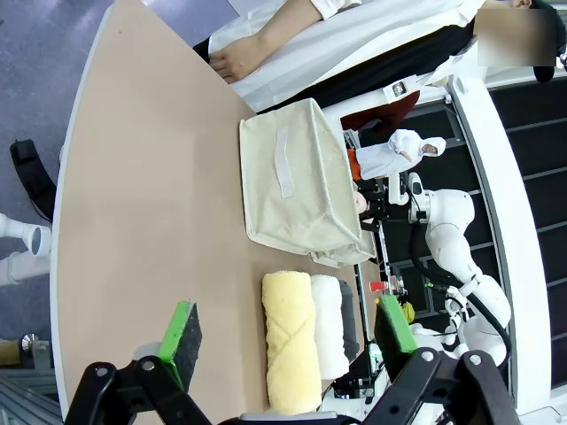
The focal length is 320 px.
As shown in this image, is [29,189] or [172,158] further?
[29,189]

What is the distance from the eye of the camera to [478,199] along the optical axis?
3649 millimetres

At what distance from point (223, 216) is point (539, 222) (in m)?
4.29

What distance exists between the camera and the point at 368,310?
2.04m

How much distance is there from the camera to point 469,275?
0.69 m

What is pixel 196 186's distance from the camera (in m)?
0.39

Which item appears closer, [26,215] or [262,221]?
[262,221]

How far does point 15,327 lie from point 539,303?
463.1cm

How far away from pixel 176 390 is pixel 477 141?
4.55m

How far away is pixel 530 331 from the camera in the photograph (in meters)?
2.91

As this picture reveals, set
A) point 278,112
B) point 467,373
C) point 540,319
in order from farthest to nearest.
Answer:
point 540,319 → point 278,112 → point 467,373

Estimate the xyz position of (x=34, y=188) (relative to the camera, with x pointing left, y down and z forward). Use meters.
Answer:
(0.872, -0.104, 0.888)

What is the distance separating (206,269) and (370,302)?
6.475ft

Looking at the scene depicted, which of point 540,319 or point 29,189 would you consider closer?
point 29,189

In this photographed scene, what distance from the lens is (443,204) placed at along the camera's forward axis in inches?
29.40

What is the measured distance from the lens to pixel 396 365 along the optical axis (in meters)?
0.10

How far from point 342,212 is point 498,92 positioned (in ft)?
14.73

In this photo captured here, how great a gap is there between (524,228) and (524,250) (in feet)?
0.88

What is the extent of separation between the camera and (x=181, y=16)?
5.410ft

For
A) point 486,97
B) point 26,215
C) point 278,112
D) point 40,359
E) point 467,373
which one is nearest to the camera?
point 467,373

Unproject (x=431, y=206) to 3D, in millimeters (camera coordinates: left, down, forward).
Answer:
(-372, -27, 749)

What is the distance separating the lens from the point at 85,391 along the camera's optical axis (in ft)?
0.24

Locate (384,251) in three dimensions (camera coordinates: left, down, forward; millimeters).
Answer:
(-1403, 475, 4288)
